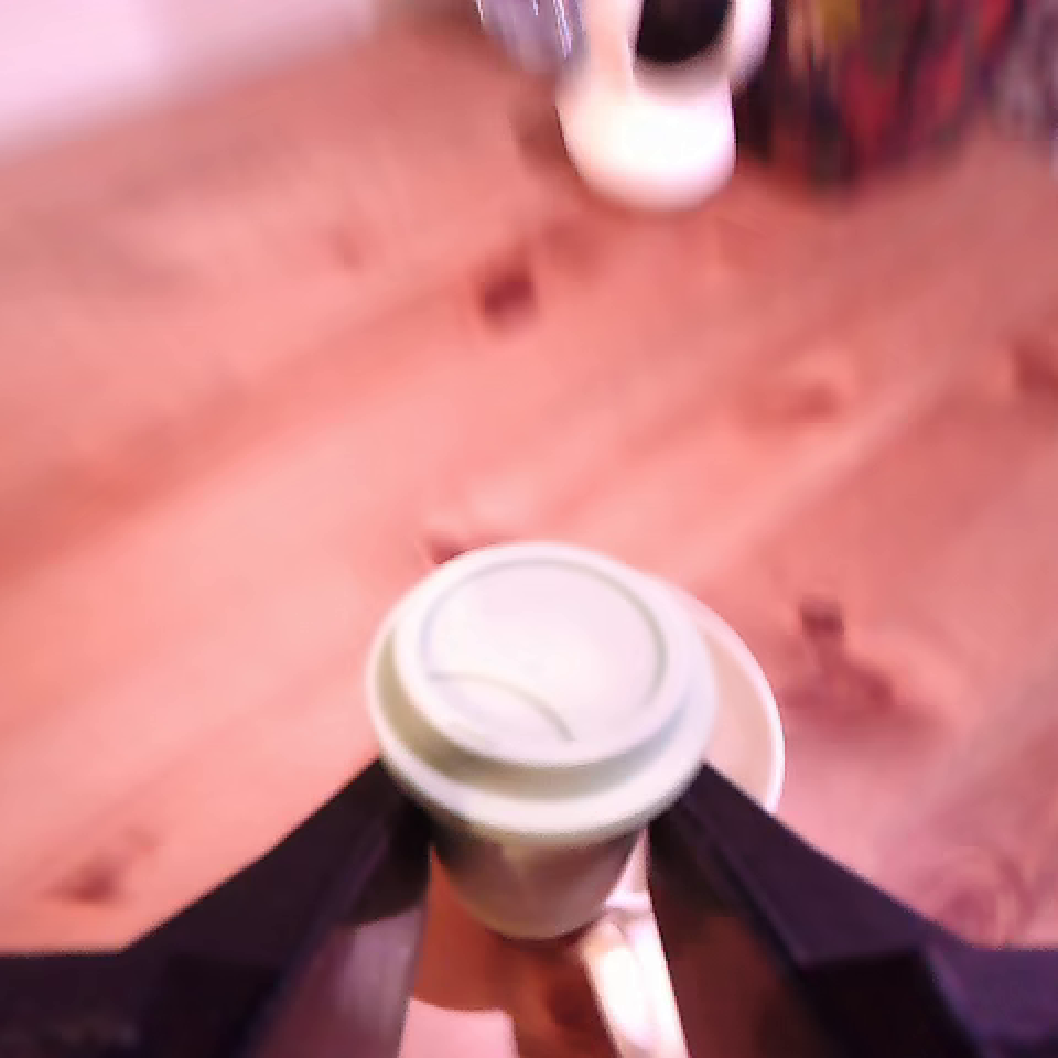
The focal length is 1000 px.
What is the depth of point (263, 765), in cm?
29.4
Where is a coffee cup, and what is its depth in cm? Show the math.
Location: (545, 699)
Endpoints: (417, 800), (701, 640)
Span in the image = sqrt((701 - 417)^2 + (800 - 640)^2) = 326 px
True span ≈ 3.3 cm
Distance from the camera = focal length * true span / span in the image = 1000 * 3.3 / 326 = 10.1 cm
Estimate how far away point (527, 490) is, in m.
0.363
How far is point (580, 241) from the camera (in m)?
0.449
